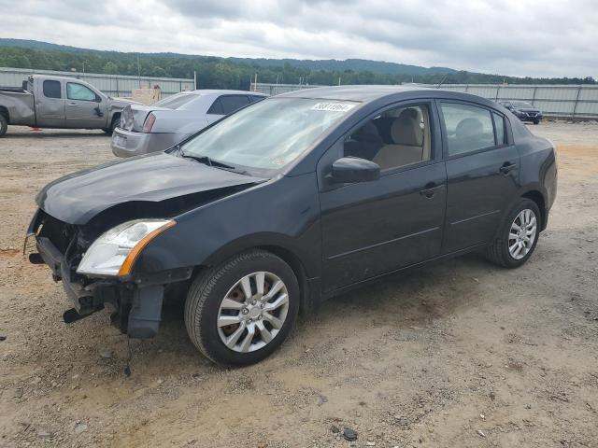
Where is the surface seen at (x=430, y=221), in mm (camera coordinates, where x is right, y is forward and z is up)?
(1004, 3816, 18)

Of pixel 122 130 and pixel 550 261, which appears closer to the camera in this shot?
pixel 550 261

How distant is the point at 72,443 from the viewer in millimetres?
2385

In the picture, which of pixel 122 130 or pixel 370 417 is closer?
pixel 370 417

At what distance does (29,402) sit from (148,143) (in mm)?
5966

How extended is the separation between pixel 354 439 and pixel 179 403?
3.13 feet

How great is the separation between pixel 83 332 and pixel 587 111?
133 ft

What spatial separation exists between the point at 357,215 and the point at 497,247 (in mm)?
1977

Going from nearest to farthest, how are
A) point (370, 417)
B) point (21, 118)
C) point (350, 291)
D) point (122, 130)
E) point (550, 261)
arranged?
point (370, 417)
point (350, 291)
point (550, 261)
point (122, 130)
point (21, 118)

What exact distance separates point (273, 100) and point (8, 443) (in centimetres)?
311

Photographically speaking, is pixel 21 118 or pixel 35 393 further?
pixel 21 118

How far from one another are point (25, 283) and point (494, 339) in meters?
3.71

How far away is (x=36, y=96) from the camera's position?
13750mm

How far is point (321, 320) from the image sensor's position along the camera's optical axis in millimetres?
3697

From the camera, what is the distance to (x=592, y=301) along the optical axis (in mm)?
4188

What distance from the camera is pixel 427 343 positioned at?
11.2ft

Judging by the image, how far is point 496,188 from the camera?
4.31 metres

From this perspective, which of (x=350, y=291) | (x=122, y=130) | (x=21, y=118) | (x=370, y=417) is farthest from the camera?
(x=21, y=118)

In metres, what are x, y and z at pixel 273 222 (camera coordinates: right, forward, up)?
(-0.15, 2.96, 0.01)

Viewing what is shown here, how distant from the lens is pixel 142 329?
2.65m

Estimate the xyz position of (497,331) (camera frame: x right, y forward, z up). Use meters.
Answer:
(1.44, 3.62, -0.78)

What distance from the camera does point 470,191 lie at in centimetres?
406

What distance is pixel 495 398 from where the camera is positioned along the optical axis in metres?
2.83
